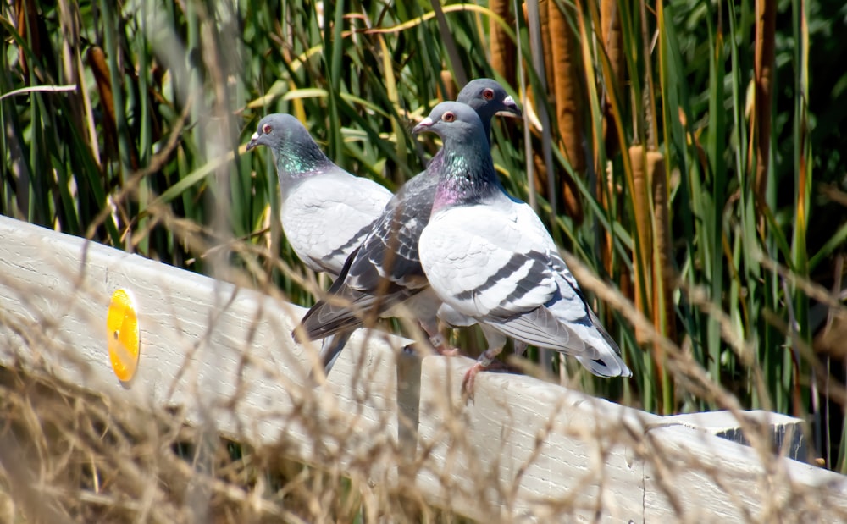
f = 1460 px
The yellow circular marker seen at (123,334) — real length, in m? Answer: 0.087 meters
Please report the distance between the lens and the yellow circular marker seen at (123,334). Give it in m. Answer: 1.380 meters
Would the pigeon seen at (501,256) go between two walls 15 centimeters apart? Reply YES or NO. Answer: YES
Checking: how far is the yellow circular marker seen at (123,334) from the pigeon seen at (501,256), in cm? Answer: 36.5 centimeters
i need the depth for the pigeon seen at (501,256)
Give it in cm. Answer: 134.0 centimeters
